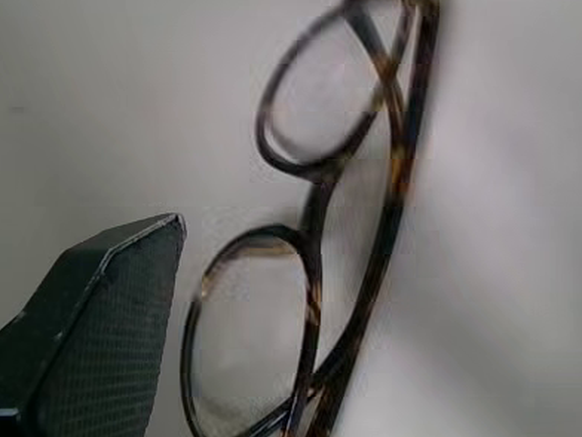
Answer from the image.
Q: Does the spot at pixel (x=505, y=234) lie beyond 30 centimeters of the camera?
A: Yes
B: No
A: B
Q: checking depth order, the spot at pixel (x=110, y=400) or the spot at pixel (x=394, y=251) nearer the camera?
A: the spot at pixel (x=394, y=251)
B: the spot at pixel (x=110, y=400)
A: B
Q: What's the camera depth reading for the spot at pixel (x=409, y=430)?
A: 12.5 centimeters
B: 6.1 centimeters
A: A
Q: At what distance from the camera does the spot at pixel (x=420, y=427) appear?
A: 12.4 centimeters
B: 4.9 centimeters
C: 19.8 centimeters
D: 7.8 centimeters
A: A
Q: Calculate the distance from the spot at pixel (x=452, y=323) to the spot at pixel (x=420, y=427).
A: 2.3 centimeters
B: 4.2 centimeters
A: A
